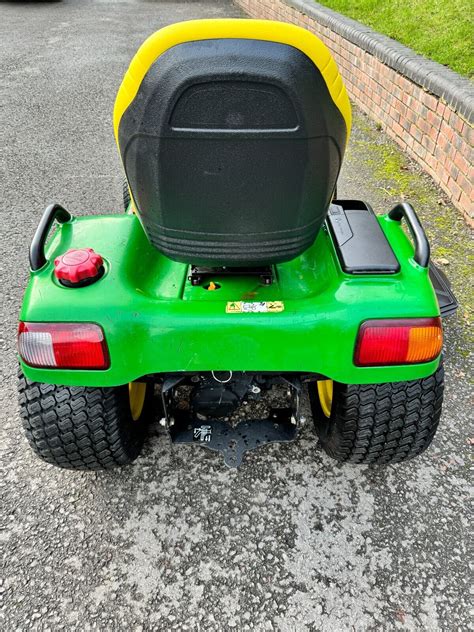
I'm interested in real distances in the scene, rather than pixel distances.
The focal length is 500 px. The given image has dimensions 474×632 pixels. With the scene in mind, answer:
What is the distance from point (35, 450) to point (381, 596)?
119 cm

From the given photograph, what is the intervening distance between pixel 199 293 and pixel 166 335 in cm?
19

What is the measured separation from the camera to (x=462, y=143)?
3.27 meters

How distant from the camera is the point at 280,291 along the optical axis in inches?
60.1

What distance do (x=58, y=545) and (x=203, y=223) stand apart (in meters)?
1.17

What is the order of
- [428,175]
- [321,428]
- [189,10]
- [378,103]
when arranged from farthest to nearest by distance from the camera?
[189,10] → [378,103] → [428,175] → [321,428]

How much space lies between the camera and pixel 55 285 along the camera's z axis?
57.1 inches

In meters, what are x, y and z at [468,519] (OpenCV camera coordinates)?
(0.79, 0.70, 1.72)

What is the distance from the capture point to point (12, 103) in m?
5.64

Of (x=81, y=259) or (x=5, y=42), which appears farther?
(x=5, y=42)

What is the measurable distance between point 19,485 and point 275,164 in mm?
1464

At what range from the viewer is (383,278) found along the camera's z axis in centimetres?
144

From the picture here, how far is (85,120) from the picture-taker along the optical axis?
5.18 metres

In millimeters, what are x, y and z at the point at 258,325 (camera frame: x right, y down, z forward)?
(59, 26, 1377)

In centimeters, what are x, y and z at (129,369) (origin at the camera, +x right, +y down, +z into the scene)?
(-31, 15, 144)

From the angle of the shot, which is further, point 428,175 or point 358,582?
point 428,175

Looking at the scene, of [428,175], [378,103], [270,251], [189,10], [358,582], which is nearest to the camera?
[270,251]

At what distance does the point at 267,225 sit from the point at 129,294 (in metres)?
0.45

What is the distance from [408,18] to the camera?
5.04 m

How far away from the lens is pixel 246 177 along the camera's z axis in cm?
116

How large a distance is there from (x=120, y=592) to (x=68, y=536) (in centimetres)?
27

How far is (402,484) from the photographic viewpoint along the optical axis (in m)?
1.83

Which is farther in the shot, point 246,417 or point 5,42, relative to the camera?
point 5,42
